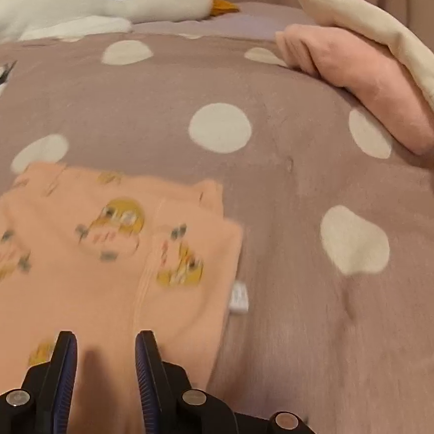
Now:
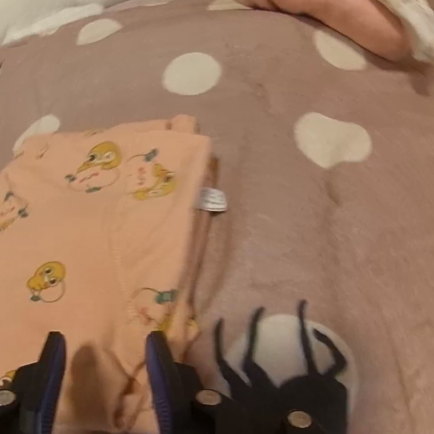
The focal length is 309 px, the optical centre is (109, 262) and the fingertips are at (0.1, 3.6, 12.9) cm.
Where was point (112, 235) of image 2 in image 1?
[131, 324]
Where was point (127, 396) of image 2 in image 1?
out of view
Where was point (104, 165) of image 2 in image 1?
[122, 227]
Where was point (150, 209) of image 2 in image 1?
[177, 304]
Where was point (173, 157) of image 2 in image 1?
[204, 242]
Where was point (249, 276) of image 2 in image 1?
[264, 390]
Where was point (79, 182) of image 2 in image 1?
[92, 242]
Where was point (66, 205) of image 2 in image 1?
[76, 269]
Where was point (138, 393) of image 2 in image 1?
out of view
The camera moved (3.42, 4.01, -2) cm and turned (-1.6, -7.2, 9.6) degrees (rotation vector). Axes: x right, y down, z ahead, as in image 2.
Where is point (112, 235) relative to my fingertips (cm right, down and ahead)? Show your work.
Same point in image 1: (131, 324)
Lens distortion: small
Without the rotation = (131, 324) rotated by (1.6, 7.2, -9.6) degrees = (180, 308)
Disparity in y = 308 − 235 = 73 px
Pixels from centre = 308 − 262 = 46 px
Depth = (focal length × move down − pixels from centre × move ahead) ÷ disparity = (309 × 4.01 − 46 × (-2)) ÷ 73 = (1239.09 − (-92)) ÷ 73 = 1331.09 ÷ 73 = 18.2 cm
Right of the camera = (x − centre x) × depth ÷ focal length = (112 − 109) × 18.2 ÷ 309 = 0.2 cm
Down from the camera = (y − centre y) × depth ÷ focal length = (235 − 262) × 18.2 ÷ 309 = -1.6 cm
From the fingertips = (right, down, depth) − fingertips = (0.2, -1.6, 18.2) − (0.1, 3.6, 12.9) = (0.1, -5.2, 5.3) cm
Is that point where the fingertips would close? no
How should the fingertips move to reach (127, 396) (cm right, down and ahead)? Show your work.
Same point in image 1: out of view, so can't triangulate
Estimated depth ≈ 12.2 cm
Right of the camera ≈ 0.8 cm
Down from the camera ≈ 5.7 cm
From the fingertips = (right, down, depth) − fingertips = (0.8, 5.7, 12.2) − (0.1, 3.6, 12.9) = (0.7, 2.1, -0.7) cm
Is that point where the fingertips would close? maybe
